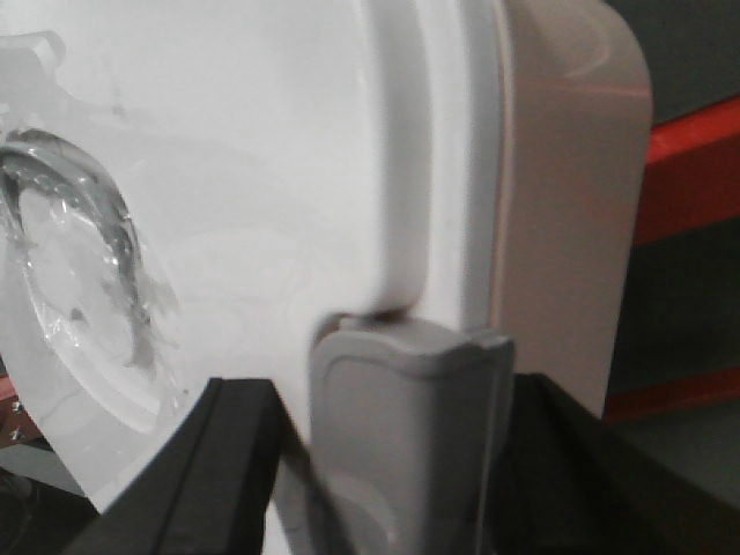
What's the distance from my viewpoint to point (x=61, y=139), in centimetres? About 14.5 centimeters
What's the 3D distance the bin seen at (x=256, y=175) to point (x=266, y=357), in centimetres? About 3.6 centimeters
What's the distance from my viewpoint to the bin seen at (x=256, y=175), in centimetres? About 9.9 centimeters
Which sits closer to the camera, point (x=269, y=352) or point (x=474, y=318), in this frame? Point (x=474, y=318)
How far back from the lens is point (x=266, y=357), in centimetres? About 11.2 centimeters
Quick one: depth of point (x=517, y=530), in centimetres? About 7.7 centimeters
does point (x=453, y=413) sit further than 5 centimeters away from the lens Yes
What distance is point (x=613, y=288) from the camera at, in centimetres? About 11.7 centimeters
